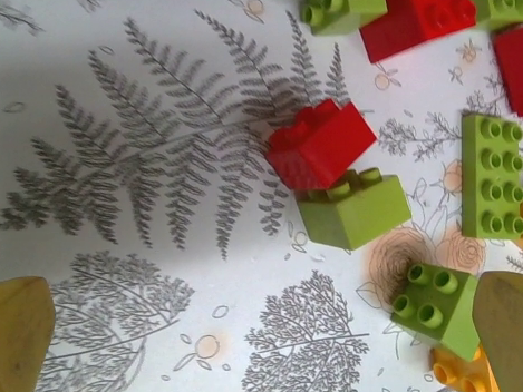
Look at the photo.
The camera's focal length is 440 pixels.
For a person facing the camera, which one is on their right, the red lego located at [320, 143] or the red brick located at [418, 8]? Return JSON.
Answer:
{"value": "the red lego"}
If the arm must grab whichever item is horizontally nearer the left edge of the image, which does it take, the red lego located at [320, 143] or the long green brick located at [493, 174]? Return JSON.
Answer:
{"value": "the red lego"}
In a NumPy image array indexed as img[row, col] with row 0 at the top, is the row index of the red brick located at [418, 8] larger than that of the red lego located at [320, 143]? Return JSON.
Answer:
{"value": "no"}
Is the long green brick located at [493, 174] less or more of a hazard to an arm working on the left side of the view than to one on the right? Return JSON.
Answer:
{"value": "less"}
